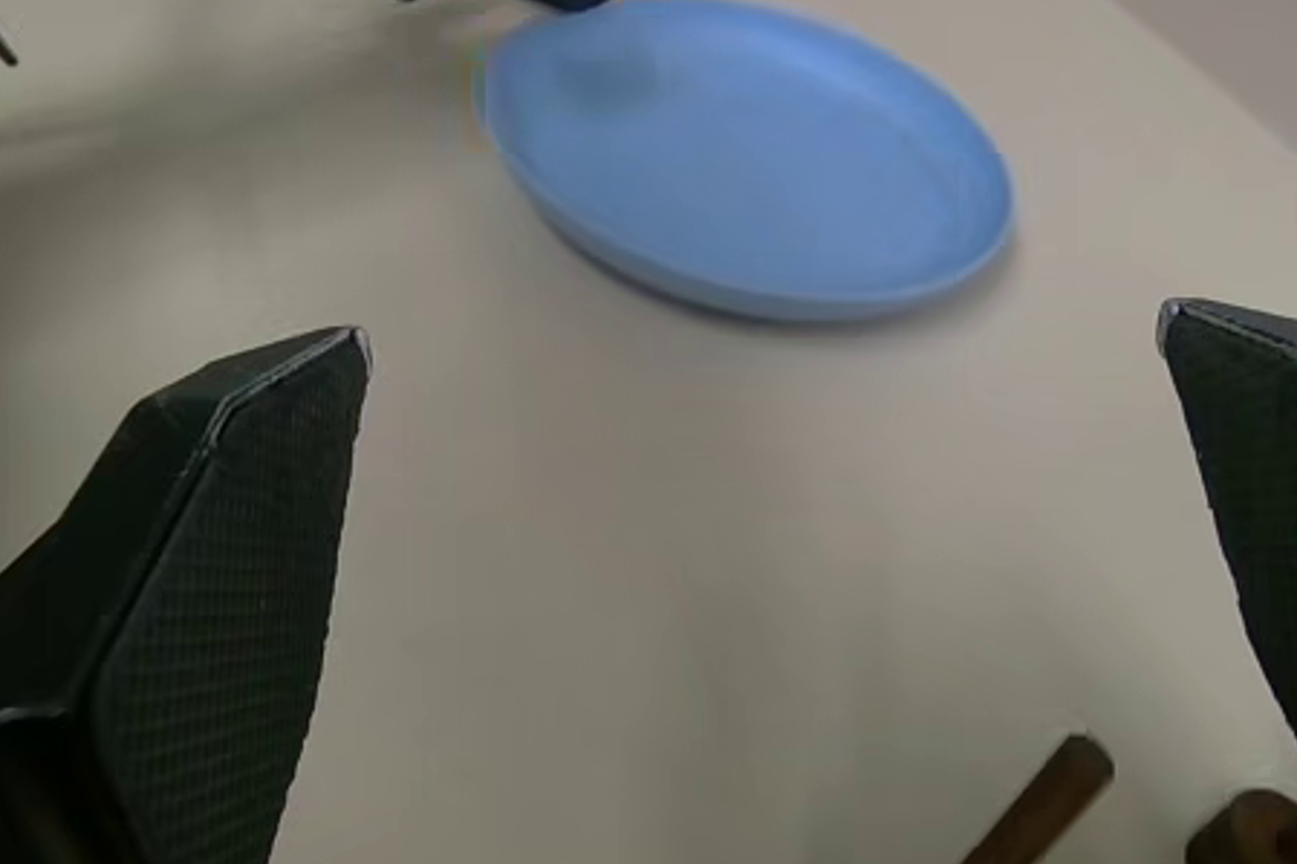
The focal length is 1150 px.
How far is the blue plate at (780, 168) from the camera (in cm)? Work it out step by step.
Physical size ~ 19.2 cm
Edge pixels: (480, 94), (1007, 225)
Size in the image = sqrt((1007 - 480)**2 + (225 - 94)**2) = 543 px
Distance from the camera = focal length * physical size / size in the image = 1150 * 19.2 / 543 = 40.7 cm
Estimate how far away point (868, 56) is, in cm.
48.0
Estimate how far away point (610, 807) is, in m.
0.23
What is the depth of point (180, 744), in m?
0.07
